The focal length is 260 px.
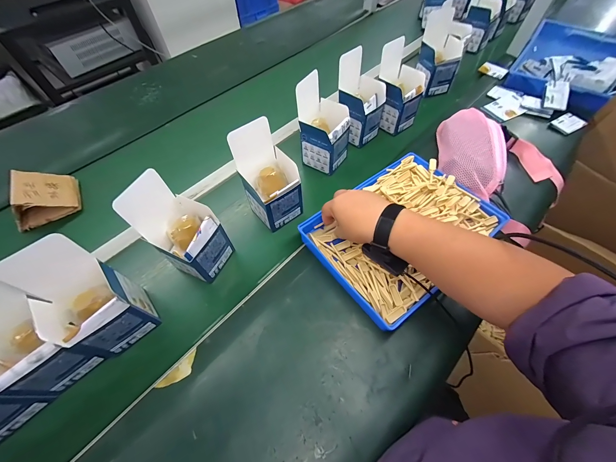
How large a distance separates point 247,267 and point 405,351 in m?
0.335

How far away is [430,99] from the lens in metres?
0.772

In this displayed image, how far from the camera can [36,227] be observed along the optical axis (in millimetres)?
550

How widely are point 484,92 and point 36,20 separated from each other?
2188 mm

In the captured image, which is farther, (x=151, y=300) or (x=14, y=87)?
(x=14, y=87)

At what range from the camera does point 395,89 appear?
1.956ft

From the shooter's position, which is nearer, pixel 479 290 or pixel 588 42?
pixel 479 290

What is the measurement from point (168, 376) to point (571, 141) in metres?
0.998

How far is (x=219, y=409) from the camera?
14.40 inches

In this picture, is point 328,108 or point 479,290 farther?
point 328,108

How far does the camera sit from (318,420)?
35.7 centimetres

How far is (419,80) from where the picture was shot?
625 mm

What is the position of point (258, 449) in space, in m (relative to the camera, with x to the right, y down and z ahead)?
(-0.065, 0.287, 0.342)

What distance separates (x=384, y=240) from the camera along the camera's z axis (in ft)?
1.172

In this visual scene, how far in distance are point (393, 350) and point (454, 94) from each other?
0.774m

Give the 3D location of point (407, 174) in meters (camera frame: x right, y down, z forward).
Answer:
(0.207, -0.119, 0.541)

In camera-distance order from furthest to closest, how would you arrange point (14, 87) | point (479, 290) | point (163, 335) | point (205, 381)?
point (14, 87) → point (163, 335) → point (205, 381) → point (479, 290)

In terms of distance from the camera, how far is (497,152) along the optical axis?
529 millimetres

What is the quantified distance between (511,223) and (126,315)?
0.657 m

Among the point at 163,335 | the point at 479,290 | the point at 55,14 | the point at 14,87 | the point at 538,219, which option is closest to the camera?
the point at 479,290

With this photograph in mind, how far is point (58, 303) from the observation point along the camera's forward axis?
1.214 ft

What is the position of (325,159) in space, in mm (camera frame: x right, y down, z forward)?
(38, -160, 577)

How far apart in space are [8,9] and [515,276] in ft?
7.678
